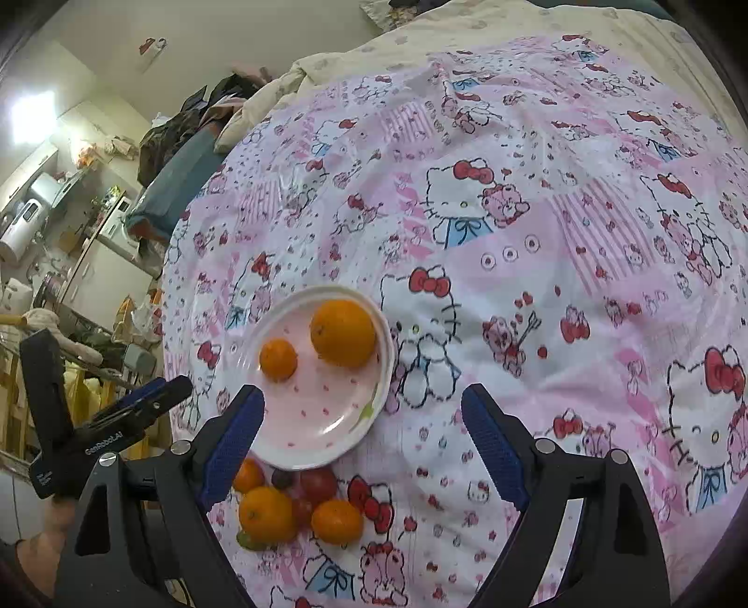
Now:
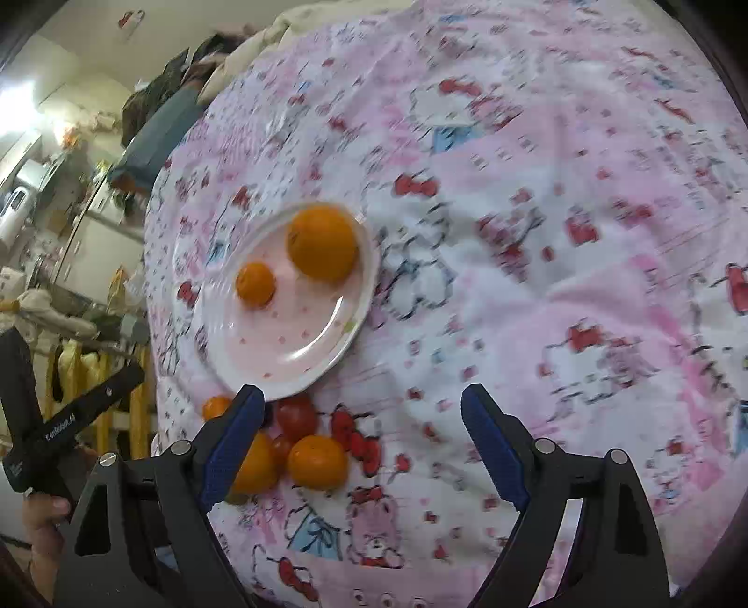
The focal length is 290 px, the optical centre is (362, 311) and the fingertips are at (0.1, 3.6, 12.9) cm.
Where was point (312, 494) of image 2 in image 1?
[328, 546]
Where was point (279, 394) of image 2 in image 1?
[302, 463]
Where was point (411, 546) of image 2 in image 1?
[415, 589]
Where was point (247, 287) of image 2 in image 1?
[270, 363]
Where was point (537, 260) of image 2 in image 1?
[533, 358]
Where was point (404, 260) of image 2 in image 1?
[417, 355]
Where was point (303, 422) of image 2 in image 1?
[324, 488]
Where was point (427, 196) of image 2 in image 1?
[440, 296]
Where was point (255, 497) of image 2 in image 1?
[274, 546]
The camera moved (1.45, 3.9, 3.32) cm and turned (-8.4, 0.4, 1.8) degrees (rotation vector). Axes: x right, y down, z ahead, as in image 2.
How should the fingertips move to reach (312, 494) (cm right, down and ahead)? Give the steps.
In image 1: (328, 546)
Lens distortion: too large to triangulate
Depth by eye ≈ 19.5 cm
Right of the camera ≈ -4.0 cm
Down from the camera ≈ 14.5 cm
Offset = (right, down, depth) - fingertips = (-4.0, 14.5, 19.5) - (0.1, 3.6, 12.9) = (-4.1, 10.9, 6.6) cm
Between the fingers? no
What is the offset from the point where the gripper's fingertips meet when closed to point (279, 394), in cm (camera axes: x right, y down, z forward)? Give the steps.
In image 1: (302, 463)
Lens distortion: large, but it has little effect on this depth
Corrected for the turn = (302, 463) rotated by (8.4, -0.4, -1.8) degrees = (308, 414)
Disparity in x = 308 - 279 = 29 px
Pixels from centre = 308 - 362 = -54 px
Depth = (focal length * move right - pixels from centre * move ahead) / disparity = (290 * 1.45 - (-54) * 3.32) / 29 = (420.5 - (-179.28)) / 29 = 599.78 / 29 = 20.7 cm
Right of the camera ≈ -6.3 cm
Down from the camera ≈ 6.2 cm
Offset = (right, down, depth) - fingertips = (-6.3, 6.2, 20.7) - (0.1, 3.6, 12.9) = (-6.4, 2.6, 7.8) cm
Between the fingers? no
